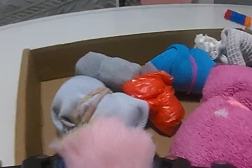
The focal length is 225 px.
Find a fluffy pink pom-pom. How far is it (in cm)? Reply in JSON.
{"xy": [108, 162], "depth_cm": 10.9}
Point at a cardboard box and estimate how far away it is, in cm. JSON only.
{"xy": [28, 102], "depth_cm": 17.6}
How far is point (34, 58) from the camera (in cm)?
24.1
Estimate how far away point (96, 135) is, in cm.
11.8
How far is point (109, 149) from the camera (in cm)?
11.3
